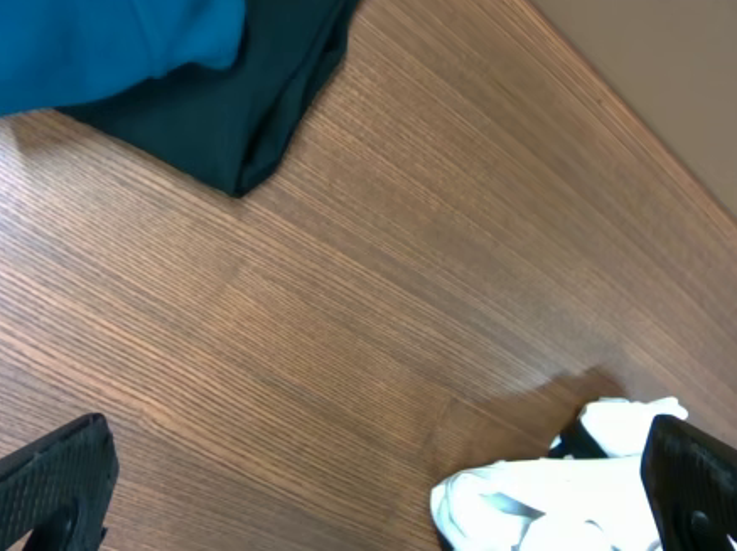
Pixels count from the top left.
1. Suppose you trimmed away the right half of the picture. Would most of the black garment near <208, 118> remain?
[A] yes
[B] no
[A]
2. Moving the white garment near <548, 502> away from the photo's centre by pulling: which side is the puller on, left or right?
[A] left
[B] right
[B]
